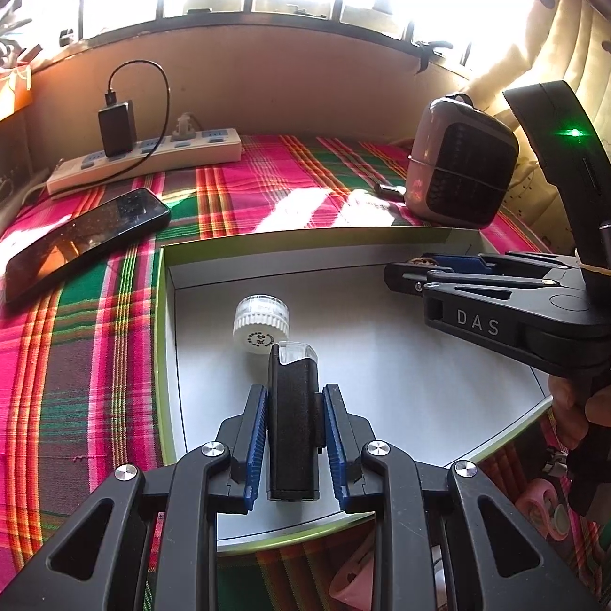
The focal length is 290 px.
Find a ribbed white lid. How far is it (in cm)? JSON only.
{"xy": [260, 318], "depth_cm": 13.3}
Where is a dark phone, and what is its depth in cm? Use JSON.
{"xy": [85, 239], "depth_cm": 18.2}
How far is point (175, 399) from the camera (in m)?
0.119
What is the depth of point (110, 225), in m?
0.194
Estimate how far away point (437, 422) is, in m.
0.136
